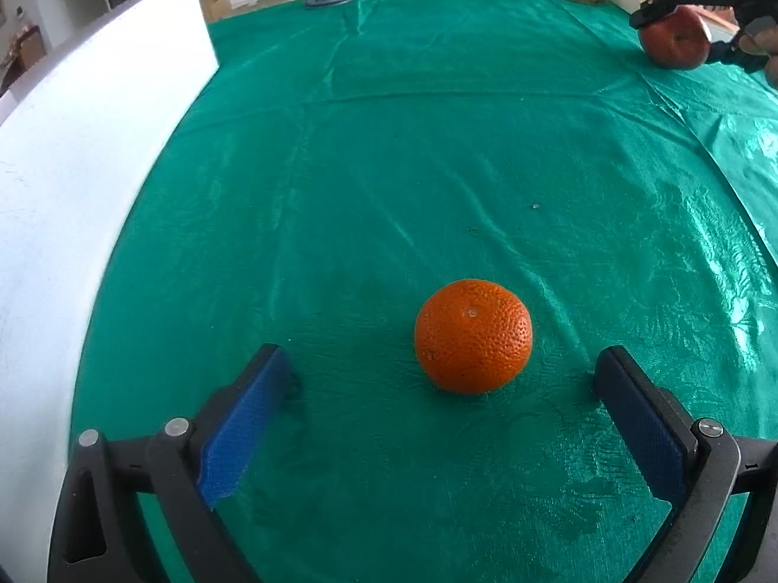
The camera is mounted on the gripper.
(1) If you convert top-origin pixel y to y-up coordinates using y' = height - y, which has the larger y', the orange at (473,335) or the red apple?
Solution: The red apple
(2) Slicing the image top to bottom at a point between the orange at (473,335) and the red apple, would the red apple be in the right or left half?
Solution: Right
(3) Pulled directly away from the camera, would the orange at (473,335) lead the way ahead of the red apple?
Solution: No
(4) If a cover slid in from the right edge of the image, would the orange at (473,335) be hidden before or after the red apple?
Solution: After
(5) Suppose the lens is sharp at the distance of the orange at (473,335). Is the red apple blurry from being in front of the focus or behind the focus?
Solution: Behind the focus
